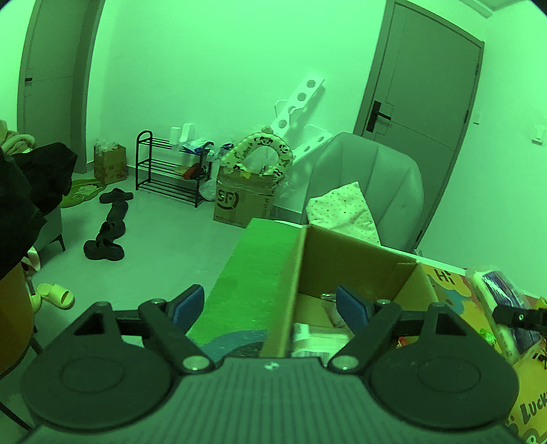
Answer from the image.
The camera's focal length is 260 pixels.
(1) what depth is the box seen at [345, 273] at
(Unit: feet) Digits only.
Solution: 1.0
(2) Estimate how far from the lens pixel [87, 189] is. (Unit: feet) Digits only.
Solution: 5.9
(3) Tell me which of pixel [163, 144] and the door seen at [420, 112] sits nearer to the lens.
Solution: door seen at [420, 112]
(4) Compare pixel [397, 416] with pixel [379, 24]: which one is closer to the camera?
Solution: pixel [397, 416]
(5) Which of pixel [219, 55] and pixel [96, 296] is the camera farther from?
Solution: pixel [219, 55]
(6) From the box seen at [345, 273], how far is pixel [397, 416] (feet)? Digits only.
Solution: 0.9
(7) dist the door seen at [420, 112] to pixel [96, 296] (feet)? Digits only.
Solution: 7.7
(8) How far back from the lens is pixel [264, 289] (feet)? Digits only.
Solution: 1.1
